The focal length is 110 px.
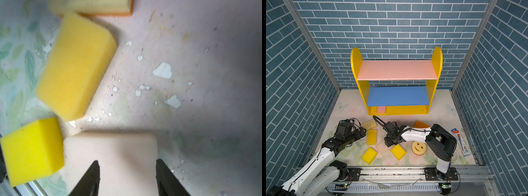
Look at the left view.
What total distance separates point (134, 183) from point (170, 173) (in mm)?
58

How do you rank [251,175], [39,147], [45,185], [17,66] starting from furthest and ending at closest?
[17,66], [45,185], [39,147], [251,175]

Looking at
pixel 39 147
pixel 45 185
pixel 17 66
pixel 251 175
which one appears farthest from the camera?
pixel 17 66

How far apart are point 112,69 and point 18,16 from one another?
20.6cm

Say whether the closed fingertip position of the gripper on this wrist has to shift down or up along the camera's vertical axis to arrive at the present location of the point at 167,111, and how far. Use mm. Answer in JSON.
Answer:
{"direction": "up", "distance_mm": 40}

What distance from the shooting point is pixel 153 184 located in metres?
0.113

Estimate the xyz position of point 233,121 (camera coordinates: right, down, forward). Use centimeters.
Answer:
(10.1, 2.2, 11.3)

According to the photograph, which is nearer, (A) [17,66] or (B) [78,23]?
(B) [78,23]

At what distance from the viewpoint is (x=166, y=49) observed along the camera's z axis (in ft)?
0.426

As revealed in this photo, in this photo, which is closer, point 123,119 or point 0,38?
point 123,119

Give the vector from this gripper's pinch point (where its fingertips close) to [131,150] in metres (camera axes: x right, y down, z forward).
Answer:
(0.006, -0.001, 0.024)

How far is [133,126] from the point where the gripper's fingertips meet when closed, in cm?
5.0

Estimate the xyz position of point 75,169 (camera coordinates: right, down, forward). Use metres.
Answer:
(-0.065, 0.079, 0.123)

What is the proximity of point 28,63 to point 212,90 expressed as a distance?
10.74 inches

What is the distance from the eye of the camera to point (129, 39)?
141 millimetres

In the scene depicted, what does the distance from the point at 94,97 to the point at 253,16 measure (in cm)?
18.3

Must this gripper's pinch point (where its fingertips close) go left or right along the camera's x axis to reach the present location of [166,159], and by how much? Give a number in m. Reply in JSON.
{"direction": "right", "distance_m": 0.046}

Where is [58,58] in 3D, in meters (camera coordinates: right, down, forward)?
(-0.089, -0.046, 0.135)

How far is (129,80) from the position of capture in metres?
0.140

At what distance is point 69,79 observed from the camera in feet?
0.426

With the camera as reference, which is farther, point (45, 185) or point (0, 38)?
point (0, 38)

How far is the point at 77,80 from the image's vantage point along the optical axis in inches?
4.98

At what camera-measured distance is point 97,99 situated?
0.489ft

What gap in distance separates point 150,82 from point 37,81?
0.604 ft

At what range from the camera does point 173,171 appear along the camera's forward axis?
0.410ft

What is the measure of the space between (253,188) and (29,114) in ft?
1.002

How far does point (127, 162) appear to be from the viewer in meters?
0.116
